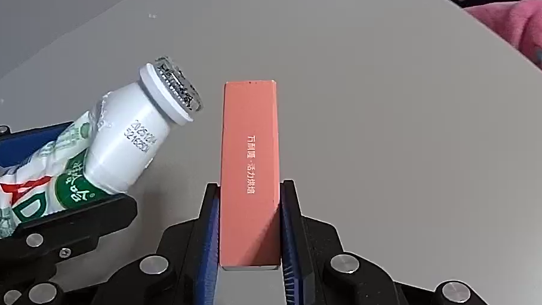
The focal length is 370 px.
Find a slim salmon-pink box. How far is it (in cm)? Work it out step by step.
Location: (251, 145)
Edges: (221, 174), (279, 174)
Size in pixels = 279 - 221 = 58 px
Actual size ~ 1.8 cm
Distance from the camera = focal length * actual size / size in pixels = 370 * 1.8 / 58 = 11.5 cm
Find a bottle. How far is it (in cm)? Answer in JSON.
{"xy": [99, 156], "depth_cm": 14.0}
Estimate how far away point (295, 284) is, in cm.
7.5
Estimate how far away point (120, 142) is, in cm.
14.2
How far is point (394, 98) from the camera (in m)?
0.227
